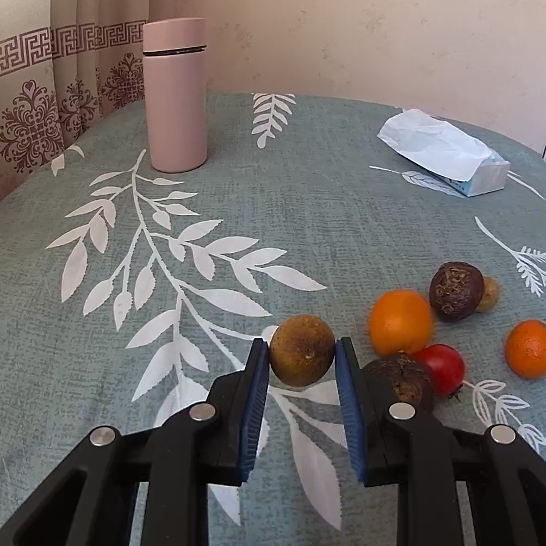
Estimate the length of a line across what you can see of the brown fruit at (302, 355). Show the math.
True size: about 2.7 cm
Edge pixels: (302, 314), (302, 386)
Size in the image = 386 - 314 = 72 px
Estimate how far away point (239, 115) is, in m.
0.436
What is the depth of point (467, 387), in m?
0.169
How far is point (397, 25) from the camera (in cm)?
85.1
